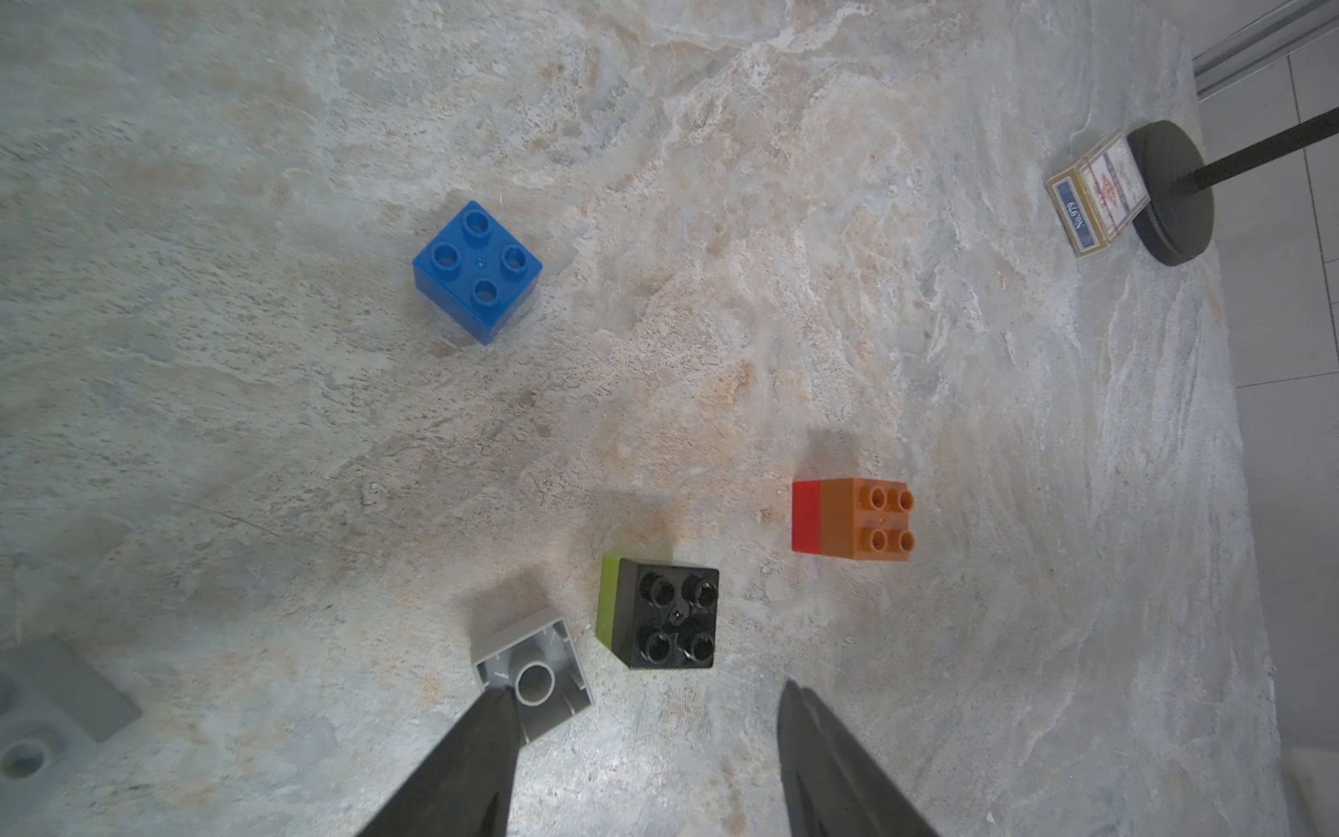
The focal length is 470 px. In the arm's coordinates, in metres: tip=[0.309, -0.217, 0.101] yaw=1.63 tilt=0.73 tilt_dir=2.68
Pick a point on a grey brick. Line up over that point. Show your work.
Grey brick: at (533, 669)
Going straight down, the gripper lands at: (569, 633)
Error right in the image ≈ -0.011 m
Error up in the image ≈ -0.010 m
Image right, in the arm's axes = (cos(yaw), sin(yaw)) = (cos(1.63), sin(1.63)) = (-0.059, 0.998)
Image up, in the arm's axes = (-sin(yaw), cos(yaw)) = (-0.998, -0.059)
Move = error right × image right + error up × image up = -0.011 × (-0.059, 0.998) + (-0.010) × (-0.998, -0.059) = (0.011, -0.010) m
Goal = tip + move = (0.309, -0.217) + (0.011, -0.010) = (0.320, -0.227) m
Length of the move = √(0.011² + (-0.010)²) = 0.015 m
Lined up already (within 0.02 m)? 0.015 < 0.02, so yes
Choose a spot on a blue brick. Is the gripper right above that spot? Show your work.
Blue brick: at (478, 272)
Going straight down, the gripper lands at: (569, 633)
Error right in the image ≈ -0.034 m
Error up in the image ≈ 0.112 m
Image right, in the arm's axes = (cos(yaw), sin(yaw)) = (cos(1.63), sin(1.63)) = (-0.059, 0.998)
Image up, in the arm's axes = (-sin(yaw), cos(yaw)) = (-0.998, -0.059)
Move = error right × image right + error up × image up = -0.034 × (-0.059, 0.998) + 0.112 × (-0.998, -0.059) = (-0.110, -0.041) m
Goal = tip + move = (0.309, -0.217) + (-0.110, -0.041) = (0.199, -0.258) m
Length of the move = √((-0.110)² + (-0.041)²) = 0.117 m
Lined up (within 0.02 m)? 0.117 ≥ 0.02, so no
